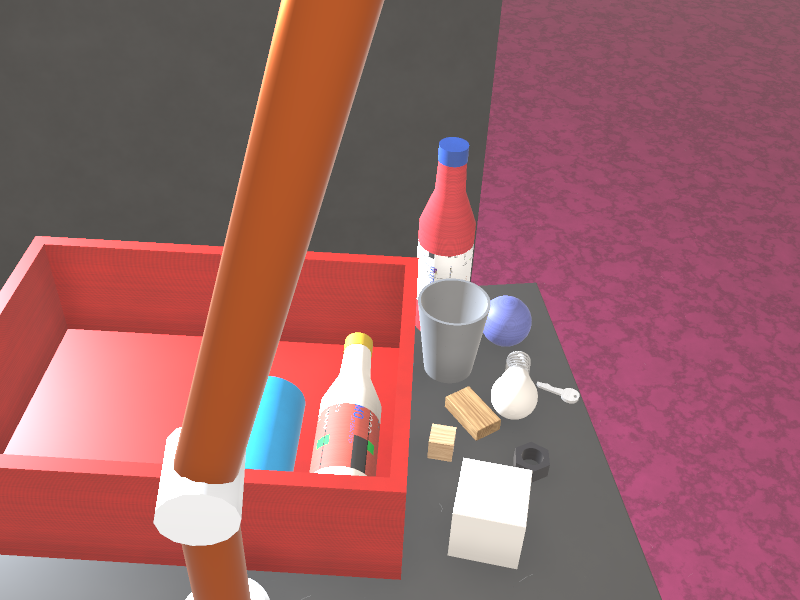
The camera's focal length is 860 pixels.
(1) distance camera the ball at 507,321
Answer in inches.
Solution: 36.7
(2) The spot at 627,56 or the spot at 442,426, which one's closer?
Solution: spot at 442,426
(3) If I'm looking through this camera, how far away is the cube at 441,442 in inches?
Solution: 32.6
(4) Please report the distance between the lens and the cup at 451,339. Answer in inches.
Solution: 34.2
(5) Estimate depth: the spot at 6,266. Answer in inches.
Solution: 53.8
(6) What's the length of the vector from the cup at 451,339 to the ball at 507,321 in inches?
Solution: 3.6
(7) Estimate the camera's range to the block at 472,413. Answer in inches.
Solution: 34.2
